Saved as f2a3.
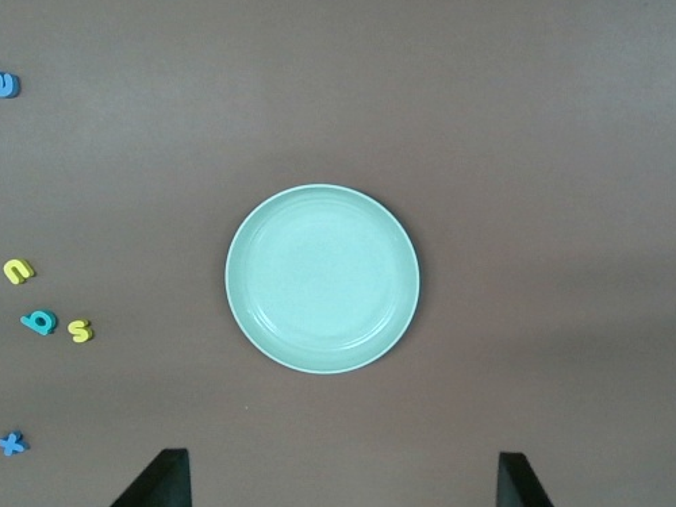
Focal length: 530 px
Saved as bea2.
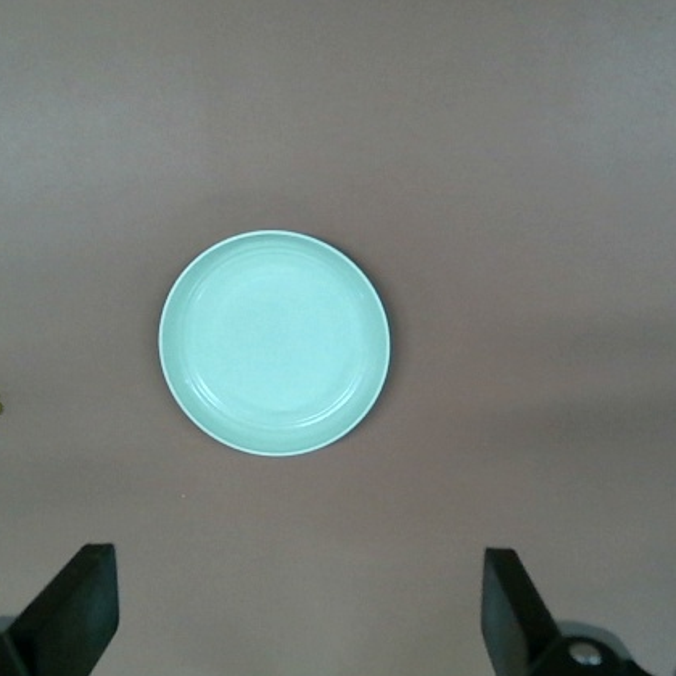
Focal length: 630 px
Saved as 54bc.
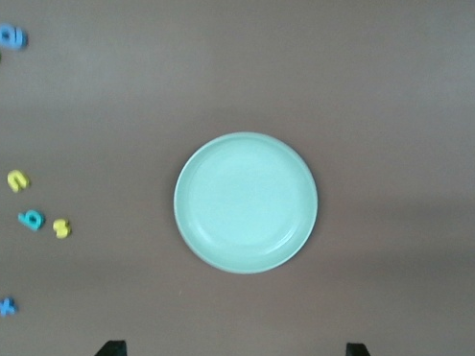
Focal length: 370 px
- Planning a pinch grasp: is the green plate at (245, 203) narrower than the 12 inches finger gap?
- Yes
